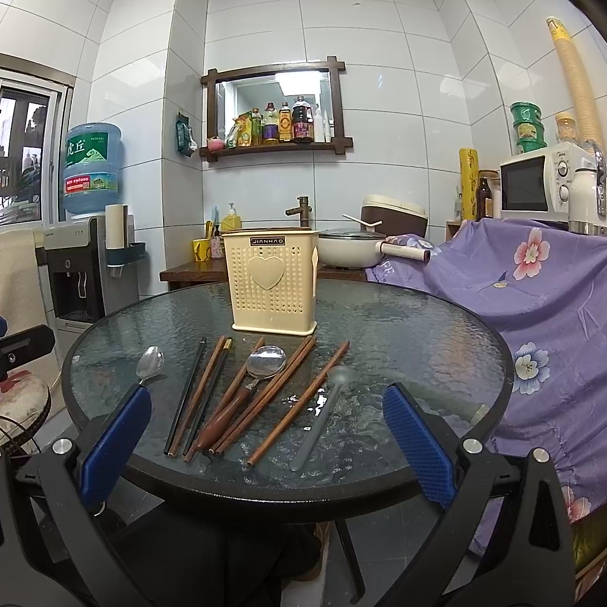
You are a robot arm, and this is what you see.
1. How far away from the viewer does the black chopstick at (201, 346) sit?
15.9 inches
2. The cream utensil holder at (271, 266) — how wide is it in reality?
5.3 inches
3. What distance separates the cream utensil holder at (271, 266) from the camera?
16.6 inches
